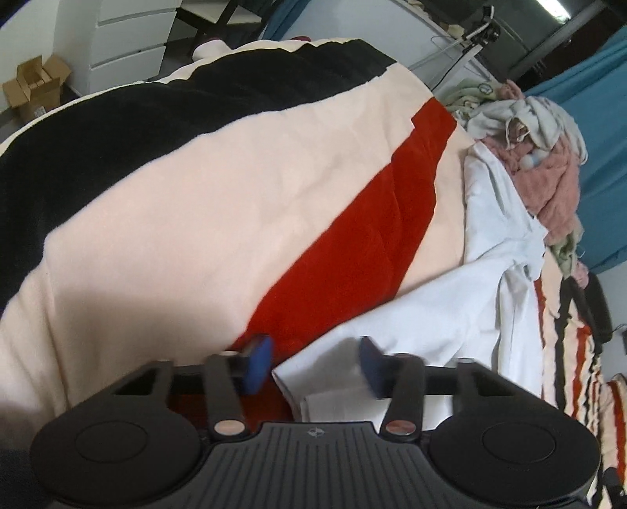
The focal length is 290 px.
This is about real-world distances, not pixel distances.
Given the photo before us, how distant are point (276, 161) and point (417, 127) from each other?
0.335 m

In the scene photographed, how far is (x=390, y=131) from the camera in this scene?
1.164 feet

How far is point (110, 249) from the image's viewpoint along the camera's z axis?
0.118 metres

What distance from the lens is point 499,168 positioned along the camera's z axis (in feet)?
1.573

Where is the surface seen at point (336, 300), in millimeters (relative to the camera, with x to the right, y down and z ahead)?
(14, 19, 196)

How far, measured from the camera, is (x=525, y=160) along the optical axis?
974 mm

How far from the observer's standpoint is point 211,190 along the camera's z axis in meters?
0.165

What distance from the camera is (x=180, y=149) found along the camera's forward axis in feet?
0.517

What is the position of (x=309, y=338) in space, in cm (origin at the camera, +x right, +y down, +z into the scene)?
(-0.4, 4.0, 17.3)

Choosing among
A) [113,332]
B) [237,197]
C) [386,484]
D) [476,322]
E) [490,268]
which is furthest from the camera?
[490,268]

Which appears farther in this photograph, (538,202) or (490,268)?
(538,202)

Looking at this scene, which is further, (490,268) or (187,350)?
(490,268)

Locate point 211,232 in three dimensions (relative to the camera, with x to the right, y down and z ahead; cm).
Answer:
(-6.0, -2.3, 15.8)

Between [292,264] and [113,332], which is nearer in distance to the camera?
[113,332]

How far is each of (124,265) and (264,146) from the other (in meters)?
0.136

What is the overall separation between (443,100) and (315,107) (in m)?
1.455

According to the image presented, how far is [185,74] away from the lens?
20.1 centimetres

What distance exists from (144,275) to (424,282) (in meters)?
0.232

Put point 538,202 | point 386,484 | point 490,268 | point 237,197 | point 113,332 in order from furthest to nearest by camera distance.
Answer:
1. point 538,202
2. point 490,268
3. point 237,197
4. point 113,332
5. point 386,484

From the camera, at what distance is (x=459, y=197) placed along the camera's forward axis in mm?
406

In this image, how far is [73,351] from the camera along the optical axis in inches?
3.80

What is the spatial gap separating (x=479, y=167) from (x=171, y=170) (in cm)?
51.1

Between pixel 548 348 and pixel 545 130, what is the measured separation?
3.373 ft
